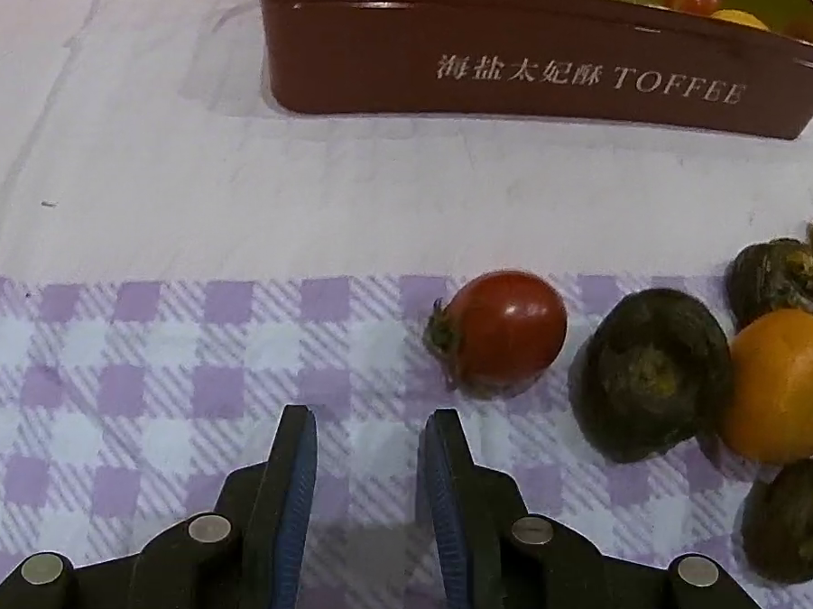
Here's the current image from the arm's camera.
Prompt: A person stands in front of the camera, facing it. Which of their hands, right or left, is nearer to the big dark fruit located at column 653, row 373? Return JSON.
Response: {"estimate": "left"}

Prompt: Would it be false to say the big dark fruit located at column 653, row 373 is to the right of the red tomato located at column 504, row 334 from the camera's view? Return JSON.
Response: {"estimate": "no"}

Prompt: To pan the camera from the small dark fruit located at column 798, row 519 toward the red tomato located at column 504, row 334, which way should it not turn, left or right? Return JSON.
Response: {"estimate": "right"}

